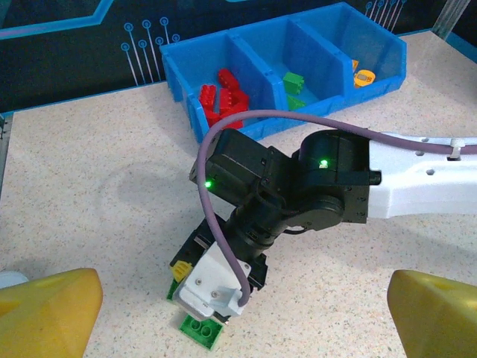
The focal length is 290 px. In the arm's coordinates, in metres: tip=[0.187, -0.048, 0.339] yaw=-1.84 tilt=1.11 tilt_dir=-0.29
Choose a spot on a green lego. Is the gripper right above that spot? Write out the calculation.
Green lego: at (204, 332)
Where the gripper would land: below the image
Error right in the image ≈ -0.038 m
Error up in the image ≈ 0.032 m
Image right, in the arm's axes = (cos(yaw), sin(yaw)) = (cos(-1.84), sin(-1.84)) = (-0.266, -0.964)
Image up, in the arm's axes = (-sin(yaw), cos(yaw)) = (0.964, -0.266)
Move = error right × image right + error up × image up = -0.038 × (-0.266, -0.964) + 0.032 × (0.964, -0.266) = (0.041, 0.028) m
New position = tip + move = (0.187, -0.048) + (0.041, 0.028) = (0.228, -0.020) m
Distance to move = √(0.041² + 0.028²) = 0.050 m
Lined up (within 0.02 m)? 0.050 ≥ 0.02, so no
